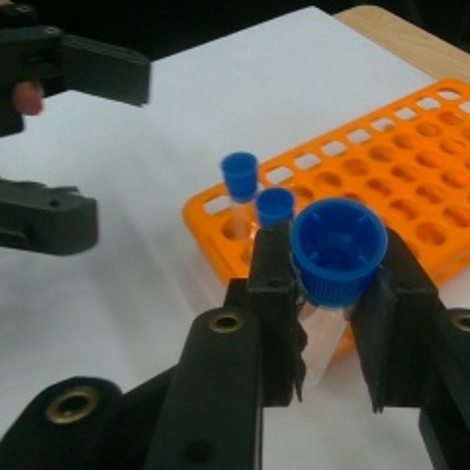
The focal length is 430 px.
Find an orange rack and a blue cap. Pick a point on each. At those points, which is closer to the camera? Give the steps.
Orange rack: at (459, 171), depth ≈ 27.3 cm
Blue cap: at (337, 232), depth ≈ 8.9 cm
Comparison: 8.9 < 27.3
Closer to the camera: blue cap
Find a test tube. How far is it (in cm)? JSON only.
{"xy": [239, 163], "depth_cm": 18.5}
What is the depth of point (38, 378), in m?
0.248
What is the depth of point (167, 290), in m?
0.282
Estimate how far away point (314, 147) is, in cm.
29.1
